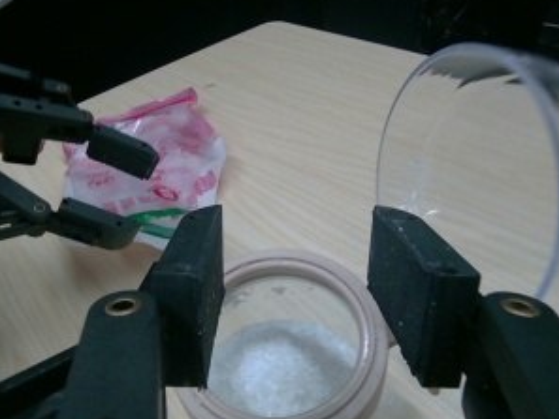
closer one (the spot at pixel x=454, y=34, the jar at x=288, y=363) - The jar at x=288, y=363
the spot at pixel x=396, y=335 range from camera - 8.7 cm
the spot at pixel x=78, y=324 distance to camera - 26.8 cm
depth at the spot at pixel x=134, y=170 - 24.6 cm
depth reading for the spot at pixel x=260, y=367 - 14.8 cm
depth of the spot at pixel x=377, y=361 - 13.7 cm
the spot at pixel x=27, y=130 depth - 21.8 cm
